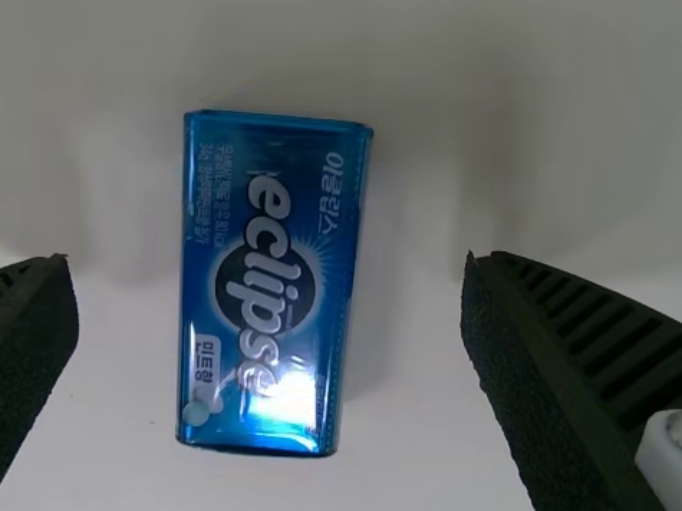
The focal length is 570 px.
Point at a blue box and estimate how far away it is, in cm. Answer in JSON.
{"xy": [274, 184], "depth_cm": 11.5}
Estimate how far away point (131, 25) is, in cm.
12.7
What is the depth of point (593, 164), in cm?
13.3
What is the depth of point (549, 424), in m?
0.075
